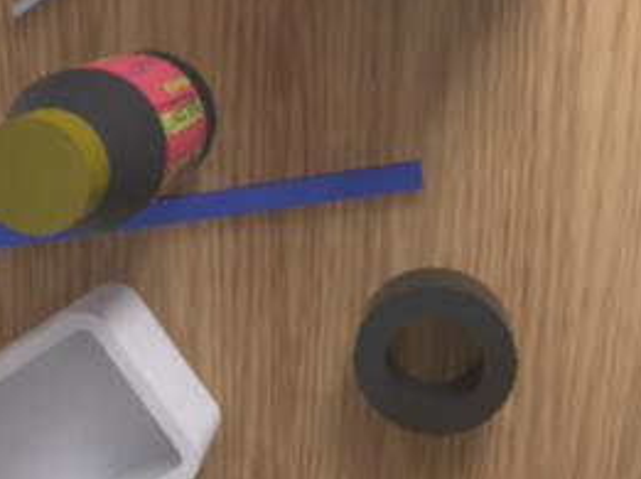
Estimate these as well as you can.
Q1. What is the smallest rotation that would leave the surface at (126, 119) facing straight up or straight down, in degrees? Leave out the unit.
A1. 63

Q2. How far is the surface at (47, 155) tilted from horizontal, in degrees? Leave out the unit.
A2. 0

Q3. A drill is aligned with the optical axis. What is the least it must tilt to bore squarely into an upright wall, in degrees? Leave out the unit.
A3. 72

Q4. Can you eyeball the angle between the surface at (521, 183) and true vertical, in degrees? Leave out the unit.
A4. 90

